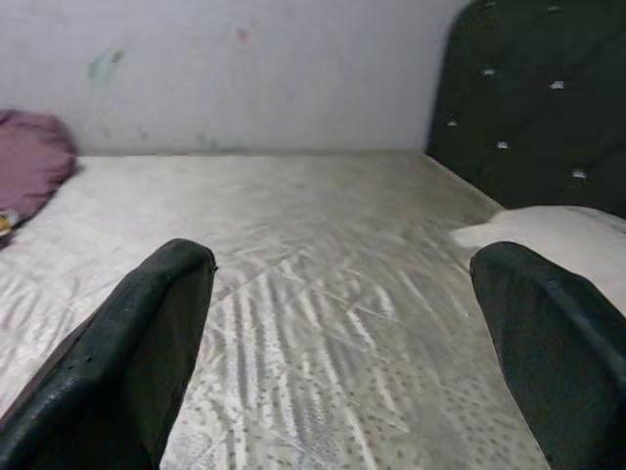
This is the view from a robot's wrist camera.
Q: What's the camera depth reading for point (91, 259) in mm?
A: I'd say 791mm.
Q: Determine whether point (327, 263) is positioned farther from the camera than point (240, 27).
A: nope
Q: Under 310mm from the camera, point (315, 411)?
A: nope
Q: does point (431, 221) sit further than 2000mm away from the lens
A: nope
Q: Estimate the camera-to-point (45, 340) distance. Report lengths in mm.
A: Maybe 603mm.
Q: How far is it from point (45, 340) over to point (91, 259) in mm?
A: Just about 219mm.
